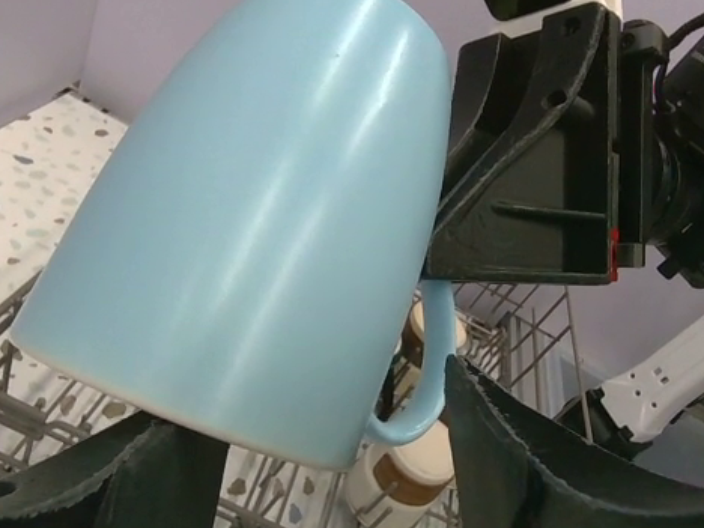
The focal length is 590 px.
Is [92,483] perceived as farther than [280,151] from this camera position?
No

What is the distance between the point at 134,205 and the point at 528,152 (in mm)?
135

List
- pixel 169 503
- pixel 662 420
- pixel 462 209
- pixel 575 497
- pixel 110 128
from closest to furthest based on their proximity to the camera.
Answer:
1. pixel 575 497
2. pixel 169 503
3. pixel 462 209
4. pixel 662 420
5. pixel 110 128

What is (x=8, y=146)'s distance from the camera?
0.691 meters

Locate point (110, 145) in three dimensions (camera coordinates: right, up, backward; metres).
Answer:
(-0.317, 0.156, -0.779)

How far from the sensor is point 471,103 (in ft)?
0.734

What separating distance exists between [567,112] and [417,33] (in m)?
0.086

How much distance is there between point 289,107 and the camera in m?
0.117

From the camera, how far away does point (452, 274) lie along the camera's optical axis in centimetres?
17.1

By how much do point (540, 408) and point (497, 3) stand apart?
630 mm

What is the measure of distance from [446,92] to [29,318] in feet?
0.343

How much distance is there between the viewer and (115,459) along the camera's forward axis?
0.085 m

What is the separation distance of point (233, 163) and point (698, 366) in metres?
0.556

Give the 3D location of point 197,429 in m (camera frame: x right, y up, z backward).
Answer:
(-0.027, -0.029, -0.102)

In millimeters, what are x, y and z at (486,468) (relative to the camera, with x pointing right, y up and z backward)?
(23, -35, -98)

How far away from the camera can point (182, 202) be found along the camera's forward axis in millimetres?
108

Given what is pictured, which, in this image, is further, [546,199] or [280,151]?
[546,199]

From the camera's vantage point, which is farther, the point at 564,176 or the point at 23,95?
the point at 23,95

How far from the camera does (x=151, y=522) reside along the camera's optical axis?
0.088m

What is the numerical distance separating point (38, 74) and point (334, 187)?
30.95 inches

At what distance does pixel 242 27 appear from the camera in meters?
0.127

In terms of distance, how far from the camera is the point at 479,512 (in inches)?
4.14

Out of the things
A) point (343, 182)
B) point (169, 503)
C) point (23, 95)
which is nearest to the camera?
point (169, 503)
